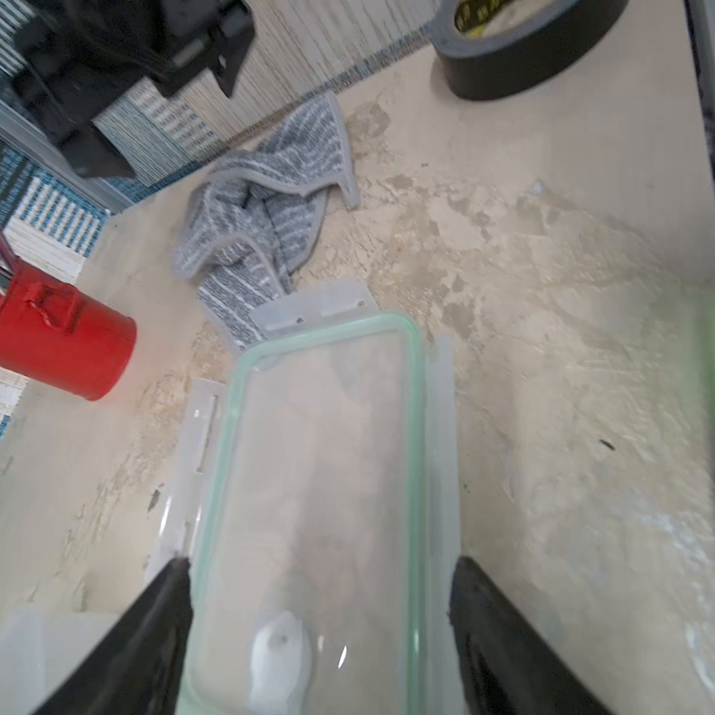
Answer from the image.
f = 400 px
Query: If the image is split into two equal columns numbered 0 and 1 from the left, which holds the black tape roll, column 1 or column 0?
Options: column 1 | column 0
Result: column 1
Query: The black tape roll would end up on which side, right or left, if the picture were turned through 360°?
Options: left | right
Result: right
